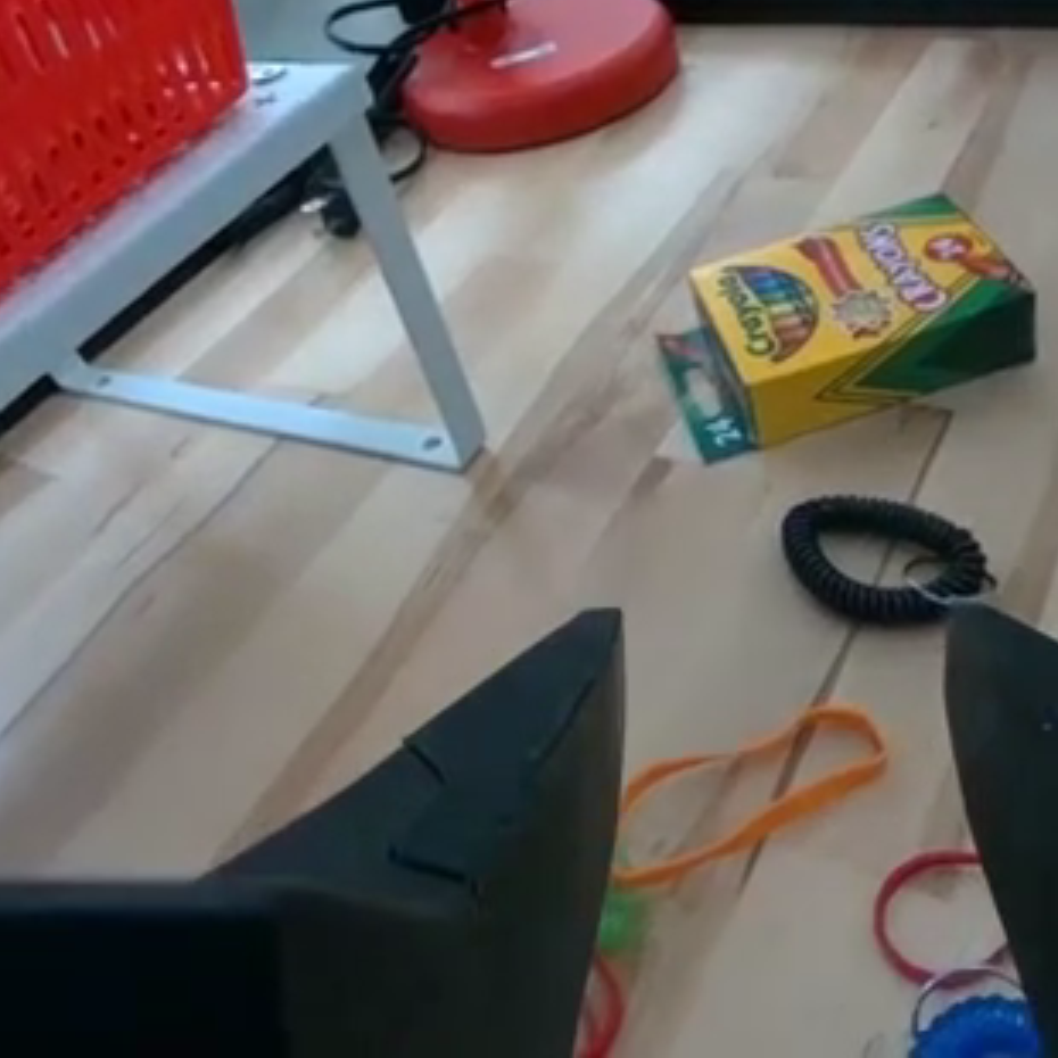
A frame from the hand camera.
Question: Trimming one side off the image so that the black coil at 837,513 is cut out, which side goes, the right or left?
Answer: right

Question: When grasped by the same hand, would the black coil at 837,513 stick out less far from the fingers than the yellow-and-green crayon box at 875,308?
Answer: yes

Question: To centre the black coil at 837,513 by trimming the frame, which side should I trim, left or right?
Answer: left

